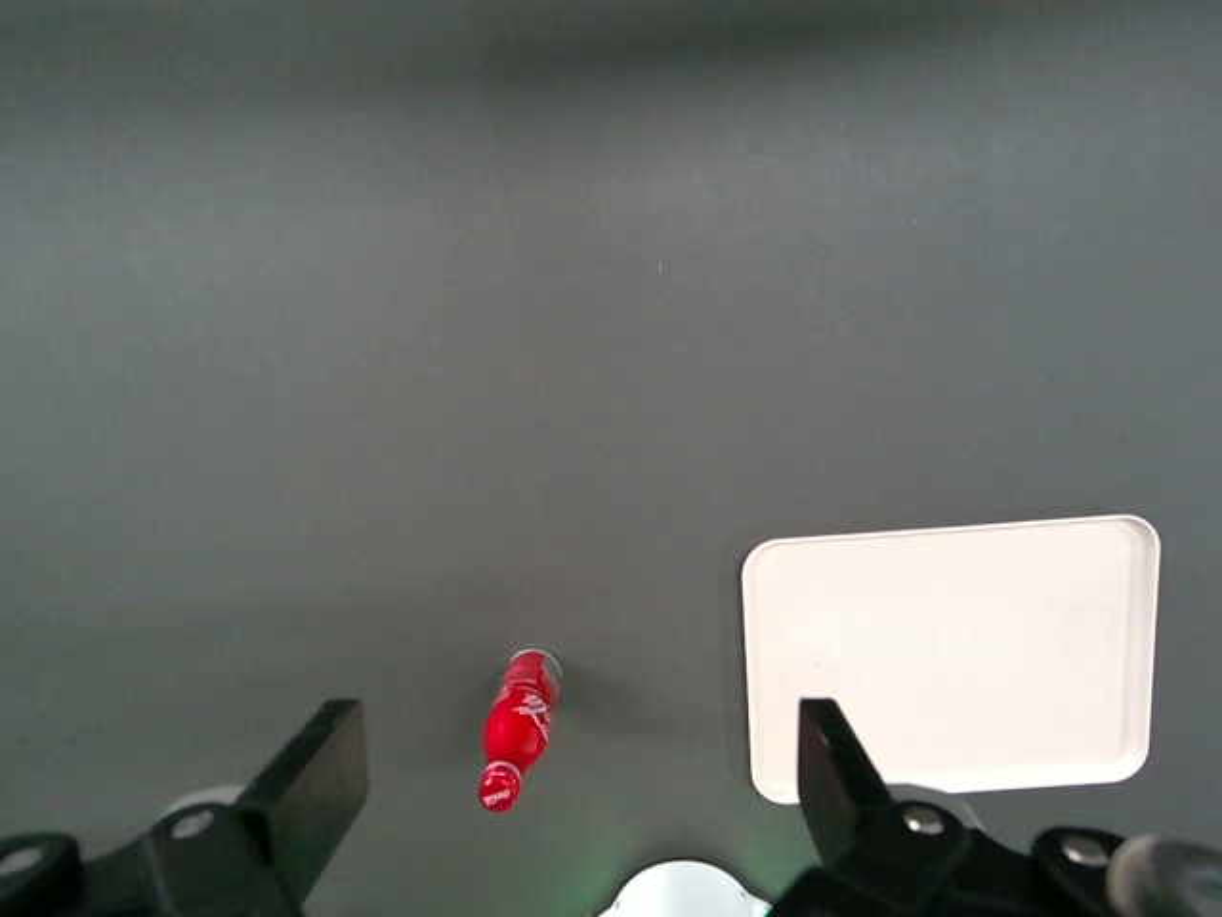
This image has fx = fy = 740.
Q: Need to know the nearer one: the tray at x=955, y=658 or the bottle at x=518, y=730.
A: The bottle
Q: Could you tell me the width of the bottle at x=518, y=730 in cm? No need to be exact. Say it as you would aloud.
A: Five centimetres
